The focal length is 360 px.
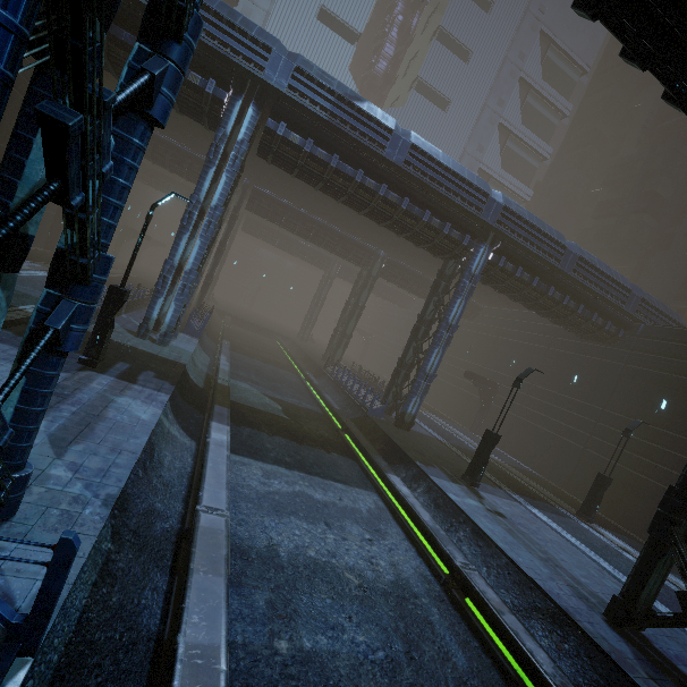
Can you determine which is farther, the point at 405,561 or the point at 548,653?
the point at 405,561

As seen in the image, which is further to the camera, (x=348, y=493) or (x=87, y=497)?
(x=348, y=493)

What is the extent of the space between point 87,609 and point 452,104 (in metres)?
53.6

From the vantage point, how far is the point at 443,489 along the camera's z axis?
44.3 feet

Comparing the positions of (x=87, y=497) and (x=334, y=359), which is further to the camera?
(x=334, y=359)

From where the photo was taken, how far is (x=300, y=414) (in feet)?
62.9

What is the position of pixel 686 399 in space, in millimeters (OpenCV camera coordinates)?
(18967, 3136, 20418)

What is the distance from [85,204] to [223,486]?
255 inches

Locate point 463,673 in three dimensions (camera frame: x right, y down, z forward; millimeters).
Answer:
(2268, 6295, 6825)

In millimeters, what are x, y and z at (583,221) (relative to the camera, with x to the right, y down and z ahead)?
(32853, -16663, 50821)

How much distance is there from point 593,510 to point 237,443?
17479mm

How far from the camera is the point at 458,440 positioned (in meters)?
25.4

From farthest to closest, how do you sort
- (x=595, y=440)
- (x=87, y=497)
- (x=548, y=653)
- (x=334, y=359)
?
1. (x=334, y=359)
2. (x=595, y=440)
3. (x=548, y=653)
4. (x=87, y=497)

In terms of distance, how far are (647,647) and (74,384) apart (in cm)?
1522

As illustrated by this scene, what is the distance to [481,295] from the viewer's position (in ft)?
114

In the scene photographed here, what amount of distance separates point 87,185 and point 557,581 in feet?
43.4

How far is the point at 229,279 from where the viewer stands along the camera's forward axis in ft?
236

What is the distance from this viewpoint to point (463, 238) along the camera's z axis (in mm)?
19653

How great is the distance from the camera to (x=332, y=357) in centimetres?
3453

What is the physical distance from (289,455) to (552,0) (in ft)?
206

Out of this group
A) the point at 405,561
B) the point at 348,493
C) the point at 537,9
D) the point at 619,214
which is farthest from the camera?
the point at 537,9

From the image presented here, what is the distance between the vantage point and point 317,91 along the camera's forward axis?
15.8m

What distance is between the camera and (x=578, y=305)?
22.8m
